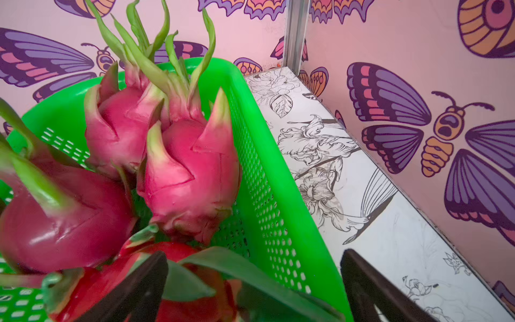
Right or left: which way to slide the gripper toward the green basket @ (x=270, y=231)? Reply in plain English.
For alignment with the green basket @ (x=270, y=231), the direction of travel is right.
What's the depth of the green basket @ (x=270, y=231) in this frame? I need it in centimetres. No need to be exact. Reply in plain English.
From the lens, the green basket @ (x=270, y=231) is about 17 cm away.
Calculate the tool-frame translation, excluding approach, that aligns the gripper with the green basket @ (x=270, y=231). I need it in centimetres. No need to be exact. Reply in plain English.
The in-plane displacement from the gripper axis to the green basket @ (x=270, y=231) amounts to 2 cm to the right and 5 cm down.
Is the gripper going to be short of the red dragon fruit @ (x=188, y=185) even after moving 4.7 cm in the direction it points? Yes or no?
Yes.
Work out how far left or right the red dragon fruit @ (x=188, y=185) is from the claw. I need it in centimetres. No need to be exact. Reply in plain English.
The sideways correction needed to align the end effector with the red dragon fruit @ (x=188, y=185) is 6 cm to the left.
